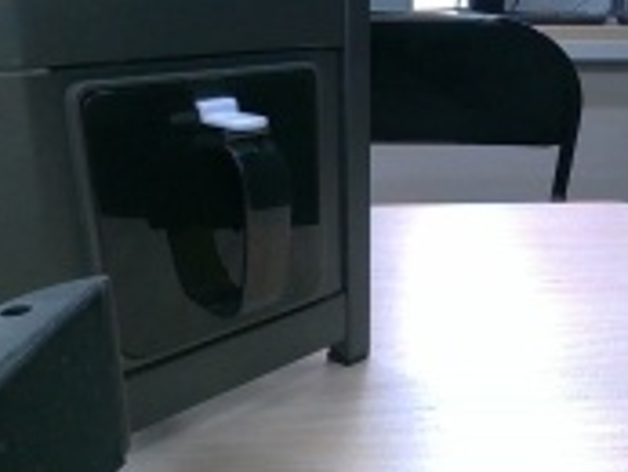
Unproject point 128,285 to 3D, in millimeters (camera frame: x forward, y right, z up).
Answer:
(165, -36, -10)

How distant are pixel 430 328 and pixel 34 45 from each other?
15.3cm

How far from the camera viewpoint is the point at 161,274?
170 millimetres

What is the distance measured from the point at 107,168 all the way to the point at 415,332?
4.94 inches

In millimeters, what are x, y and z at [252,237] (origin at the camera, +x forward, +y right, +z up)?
(157, -11, 0)

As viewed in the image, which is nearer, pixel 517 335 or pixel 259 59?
pixel 259 59

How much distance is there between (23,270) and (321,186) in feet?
0.238

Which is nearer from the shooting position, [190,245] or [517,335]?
[190,245]

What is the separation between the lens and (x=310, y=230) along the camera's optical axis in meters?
0.197

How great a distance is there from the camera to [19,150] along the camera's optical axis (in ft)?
0.487

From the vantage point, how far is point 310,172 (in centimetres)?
19.3

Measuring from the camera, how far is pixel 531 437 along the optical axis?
0.603ft

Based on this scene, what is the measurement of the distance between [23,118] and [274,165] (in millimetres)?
45

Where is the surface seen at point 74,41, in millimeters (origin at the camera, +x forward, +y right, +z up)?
(148, -42, 34)

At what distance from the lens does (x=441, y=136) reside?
0.961 metres

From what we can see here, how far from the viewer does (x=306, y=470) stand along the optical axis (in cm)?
17.6

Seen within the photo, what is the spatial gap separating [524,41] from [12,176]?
2.884 feet

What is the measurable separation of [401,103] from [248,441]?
81.7 centimetres

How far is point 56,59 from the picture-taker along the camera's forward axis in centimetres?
14.7

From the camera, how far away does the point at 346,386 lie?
0.713ft
